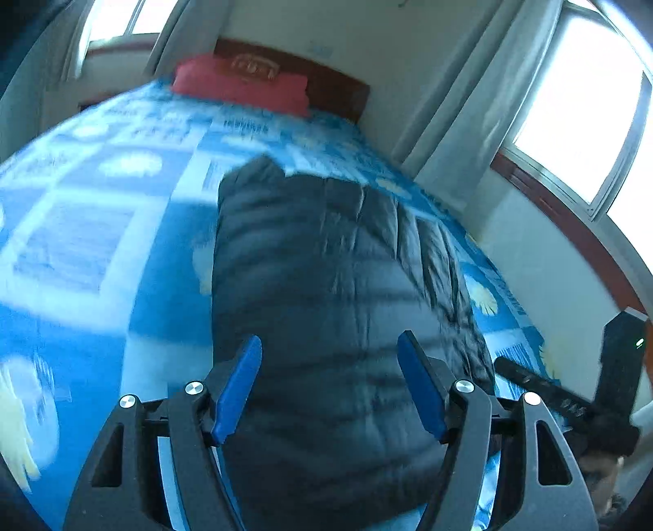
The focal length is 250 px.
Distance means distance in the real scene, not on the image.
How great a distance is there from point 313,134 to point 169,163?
704 mm

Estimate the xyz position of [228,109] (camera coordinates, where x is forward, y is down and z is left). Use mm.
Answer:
(817, -682, 416)

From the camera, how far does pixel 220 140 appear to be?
0.52 meters

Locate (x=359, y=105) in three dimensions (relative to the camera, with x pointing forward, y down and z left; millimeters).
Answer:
(1527, -1224, -232)

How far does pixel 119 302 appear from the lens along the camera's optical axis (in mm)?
179

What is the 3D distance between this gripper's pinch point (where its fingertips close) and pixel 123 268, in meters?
0.24

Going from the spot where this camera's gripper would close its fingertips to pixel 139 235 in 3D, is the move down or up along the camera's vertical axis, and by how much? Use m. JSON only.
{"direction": "up", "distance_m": 0.081}

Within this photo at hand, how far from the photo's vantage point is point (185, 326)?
20.5 centimetres

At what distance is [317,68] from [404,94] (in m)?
0.65

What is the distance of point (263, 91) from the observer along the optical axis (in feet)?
3.36

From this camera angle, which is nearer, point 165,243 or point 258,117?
point 165,243

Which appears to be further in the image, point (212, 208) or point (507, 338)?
point (507, 338)

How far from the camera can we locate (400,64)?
1.16m

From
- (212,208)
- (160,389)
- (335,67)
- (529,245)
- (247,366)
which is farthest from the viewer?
(335,67)

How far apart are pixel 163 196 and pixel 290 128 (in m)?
0.73

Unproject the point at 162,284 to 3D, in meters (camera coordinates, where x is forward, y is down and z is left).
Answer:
(0.221, 0.012, 0.174)

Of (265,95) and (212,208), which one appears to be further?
(265,95)

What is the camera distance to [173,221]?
28.4 cm

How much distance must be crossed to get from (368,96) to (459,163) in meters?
1.24

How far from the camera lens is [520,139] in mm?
633

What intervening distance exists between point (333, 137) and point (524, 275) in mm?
960

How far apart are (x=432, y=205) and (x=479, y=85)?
19.35 inches

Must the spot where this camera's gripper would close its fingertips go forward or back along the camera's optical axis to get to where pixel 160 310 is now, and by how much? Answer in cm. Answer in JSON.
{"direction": "forward", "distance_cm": 7.1}

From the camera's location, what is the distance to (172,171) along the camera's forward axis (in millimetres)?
353

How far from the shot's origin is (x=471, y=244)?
0.73 meters

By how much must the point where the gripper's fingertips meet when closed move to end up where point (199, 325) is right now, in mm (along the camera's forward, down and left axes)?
(82, 16, 123)

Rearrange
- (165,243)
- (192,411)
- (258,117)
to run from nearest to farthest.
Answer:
(192,411) < (165,243) < (258,117)
